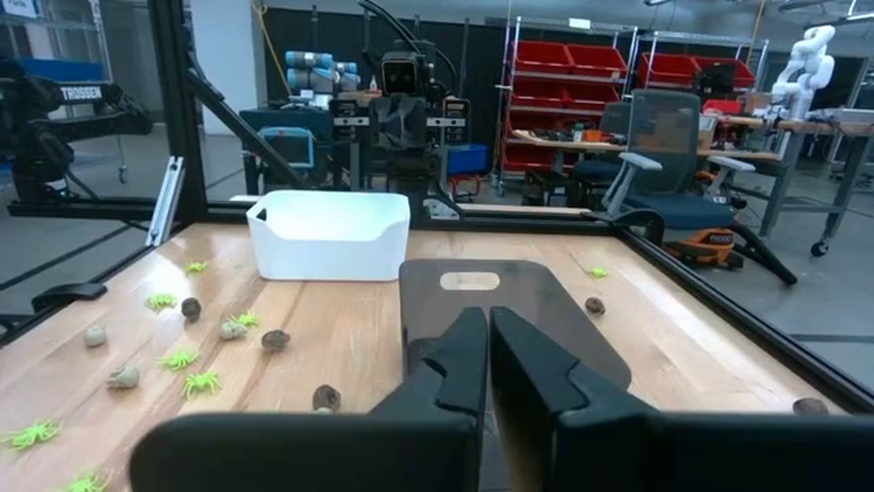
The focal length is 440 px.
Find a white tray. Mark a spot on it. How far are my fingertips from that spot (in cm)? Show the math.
Where the fingertips would meet: pixel (482, 323), depth ~ 10.9 cm
White tray: pixel (350, 223), depth ~ 53.1 cm
Ahead = object depth - fingertip depth = 53.1 - 10.9 = 42.2 cm
Right of the fingertips ~ -11.7 cm
Down from the fingertips ~ -4.7 cm
Distance = sqrt(ahead**2 + right**2 + down**2) = sqrt(42.2**2 + (-11.7)**2 + (-4.7)**2) = 44.0 cm
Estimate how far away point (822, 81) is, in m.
2.840
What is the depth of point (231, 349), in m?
0.344
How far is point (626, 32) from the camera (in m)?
3.387
